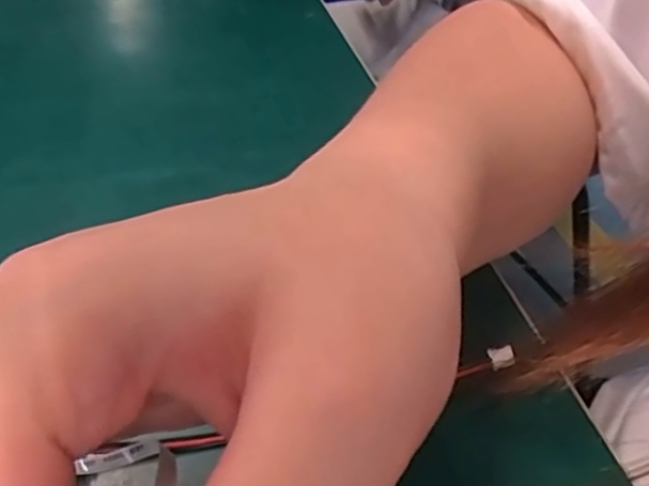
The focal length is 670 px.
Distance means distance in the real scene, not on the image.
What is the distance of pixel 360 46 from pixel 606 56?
67.3 cm

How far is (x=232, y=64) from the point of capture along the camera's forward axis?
39.9 cm

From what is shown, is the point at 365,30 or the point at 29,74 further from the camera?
the point at 365,30

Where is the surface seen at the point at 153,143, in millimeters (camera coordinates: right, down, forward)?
(-82, -47, 318)

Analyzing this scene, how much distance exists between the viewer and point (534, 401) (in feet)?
0.593

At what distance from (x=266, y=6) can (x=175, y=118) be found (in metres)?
0.177

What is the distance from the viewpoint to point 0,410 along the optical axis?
0.283ft

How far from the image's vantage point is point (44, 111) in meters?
0.341

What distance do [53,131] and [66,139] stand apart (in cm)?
1.0

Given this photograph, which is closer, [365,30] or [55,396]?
[55,396]

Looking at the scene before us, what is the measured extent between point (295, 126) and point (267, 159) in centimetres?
3.0

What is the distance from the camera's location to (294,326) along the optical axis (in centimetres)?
9.4

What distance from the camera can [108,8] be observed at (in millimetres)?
462

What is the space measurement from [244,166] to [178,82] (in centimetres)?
9.3

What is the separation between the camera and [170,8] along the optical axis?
47.0 cm

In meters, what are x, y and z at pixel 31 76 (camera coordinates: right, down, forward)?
(-0.162, -0.092, 0.368)

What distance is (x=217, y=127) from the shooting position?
0.335 metres

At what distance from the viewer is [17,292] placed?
9.1 cm

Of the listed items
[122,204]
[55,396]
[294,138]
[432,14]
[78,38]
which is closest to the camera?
[55,396]

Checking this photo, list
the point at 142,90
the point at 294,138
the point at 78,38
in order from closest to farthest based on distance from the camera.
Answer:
the point at 294,138, the point at 142,90, the point at 78,38

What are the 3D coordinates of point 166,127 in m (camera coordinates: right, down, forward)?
(-0.079, -0.058, 0.335)

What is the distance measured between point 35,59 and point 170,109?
3.72 inches

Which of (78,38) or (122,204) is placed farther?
(78,38)
